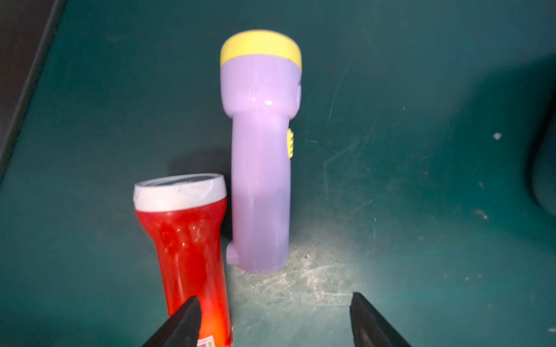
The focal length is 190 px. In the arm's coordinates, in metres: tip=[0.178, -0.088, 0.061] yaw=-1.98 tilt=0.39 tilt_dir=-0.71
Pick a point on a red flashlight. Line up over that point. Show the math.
Red flashlight: at (180, 204)
Going straight down, the gripper lands at: (272, 271)
Gap right in the picture ~ -0.045 m
Gap up in the picture ~ 0.039 m
Picture right, in the arm's axes = (cos(yaw), sin(yaw)) = (cos(-1.98), sin(-1.98)) = (-0.398, -0.917)
Picture up, in the arm's axes = (-sin(yaw), cos(yaw)) = (0.917, -0.398)
Move = gap right * picture right + gap up * picture up = -0.045 * (-0.398, -0.917) + 0.039 * (0.917, -0.398) = (0.054, 0.026) m
New position = tip + move = (0.178, -0.088) + (0.054, 0.026) = (0.232, -0.062) m
Length of the move = sqrt(0.054**2 + 0.026**2) = 0.060 m
Lined up already (within 0.02 m)? 0.060 >= 0.02, so no
